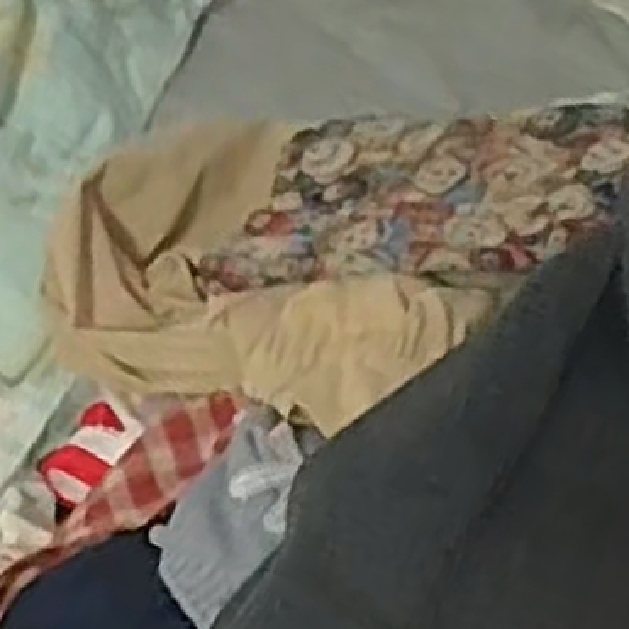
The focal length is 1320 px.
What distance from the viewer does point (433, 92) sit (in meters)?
1.139

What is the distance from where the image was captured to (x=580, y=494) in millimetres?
613

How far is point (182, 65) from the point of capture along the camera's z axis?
117.7 cm

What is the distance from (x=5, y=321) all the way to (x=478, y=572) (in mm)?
589

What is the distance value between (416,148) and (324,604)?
0.391 metres

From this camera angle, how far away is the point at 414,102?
44.47 inches

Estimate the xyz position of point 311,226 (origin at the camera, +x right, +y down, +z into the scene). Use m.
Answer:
(-0.001, -0.054, 0.828)

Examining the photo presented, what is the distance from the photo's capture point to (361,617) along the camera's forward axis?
0.575 m

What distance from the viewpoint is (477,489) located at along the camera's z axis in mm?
614

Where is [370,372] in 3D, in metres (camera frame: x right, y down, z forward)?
(0.031, 0.032, 0.730)

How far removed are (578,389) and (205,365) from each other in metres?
0.291

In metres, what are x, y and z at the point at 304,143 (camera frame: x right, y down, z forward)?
(-0.005, -0.115, 0.917)

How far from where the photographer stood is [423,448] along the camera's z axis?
2.032ft

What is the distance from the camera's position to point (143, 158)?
974 mm

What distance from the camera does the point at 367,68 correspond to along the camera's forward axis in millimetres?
1164
